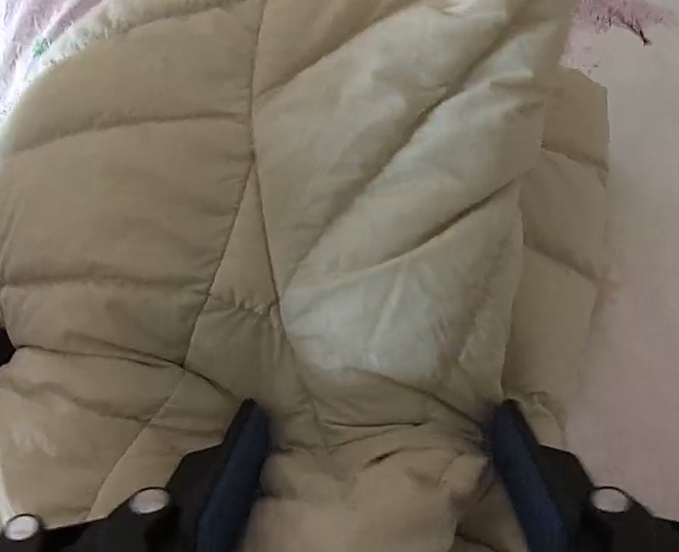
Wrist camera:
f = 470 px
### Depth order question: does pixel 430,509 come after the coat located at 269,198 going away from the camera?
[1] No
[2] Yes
1

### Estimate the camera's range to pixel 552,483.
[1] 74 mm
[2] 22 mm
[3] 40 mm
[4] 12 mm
1

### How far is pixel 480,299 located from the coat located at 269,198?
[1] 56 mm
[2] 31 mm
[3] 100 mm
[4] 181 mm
1

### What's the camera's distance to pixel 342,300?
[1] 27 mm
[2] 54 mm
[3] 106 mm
3

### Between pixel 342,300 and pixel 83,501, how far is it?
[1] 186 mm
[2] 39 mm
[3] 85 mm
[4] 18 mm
3

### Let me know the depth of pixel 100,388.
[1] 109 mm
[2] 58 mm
1

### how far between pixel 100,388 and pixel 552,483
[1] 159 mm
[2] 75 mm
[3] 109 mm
3

